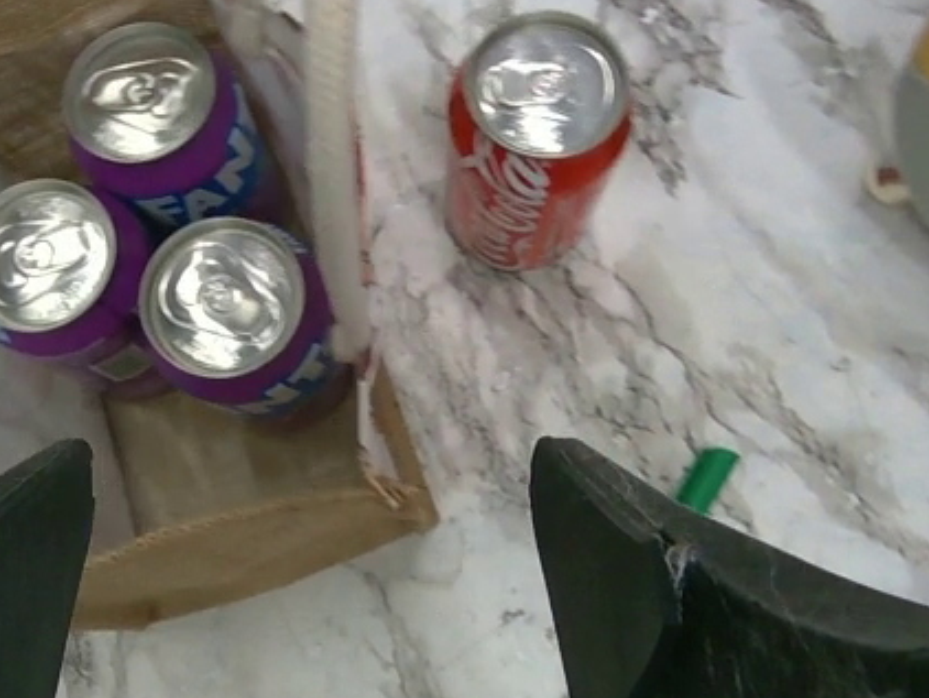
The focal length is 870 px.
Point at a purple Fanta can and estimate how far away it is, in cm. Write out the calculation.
Position in the image: (56, 254)
Opposite edges: (48, 181), (70, 365)
Apparent size = sqrt((70 - 48)**2 + (365 - 181)**2) = 185 px
True size ~ 6.4 cm
Depth = focal length * true size / apparent size = 870 * 6.4 / 185 = 30.1 cm
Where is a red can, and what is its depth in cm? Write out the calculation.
Position in the image: (540, 95)
Opposite edges: (452, 138), (624, 144)
Apparent size = sqrt((624 - 452)**2 + (144 - 138)**2) = 172 px
True size ~ 5.7 cm
Depth = focal length * true size / apparent size = 870 * 5.7 / 172 = 28.8 cm
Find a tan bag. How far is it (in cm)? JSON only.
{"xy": [208, 525], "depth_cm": 22.9}
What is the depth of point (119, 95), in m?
0.301
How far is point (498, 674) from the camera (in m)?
0.357
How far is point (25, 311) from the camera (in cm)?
28.9
